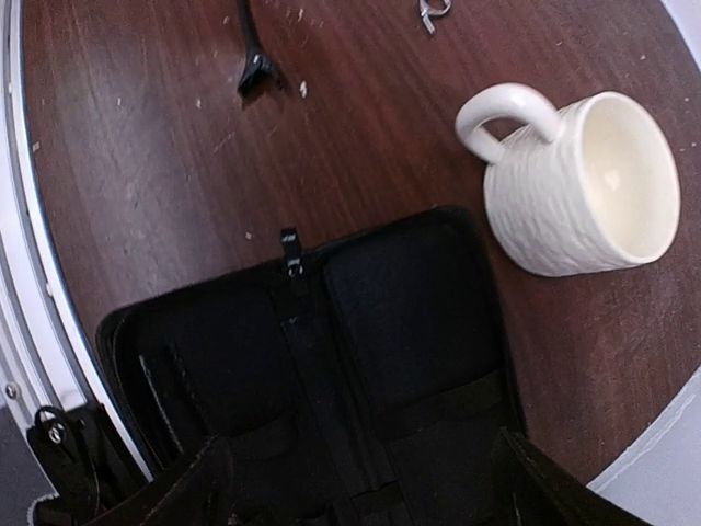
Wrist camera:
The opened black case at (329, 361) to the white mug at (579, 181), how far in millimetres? Approx. 153 millimeters.
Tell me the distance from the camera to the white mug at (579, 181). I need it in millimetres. Approx. 145 millimeters.
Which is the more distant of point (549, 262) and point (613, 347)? Point (613, 347).
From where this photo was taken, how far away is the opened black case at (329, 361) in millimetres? Approx. 190 millimeters.
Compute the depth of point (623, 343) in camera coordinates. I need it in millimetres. Approx. 242 millimeters.
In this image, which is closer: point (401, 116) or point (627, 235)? Point (627, 235).
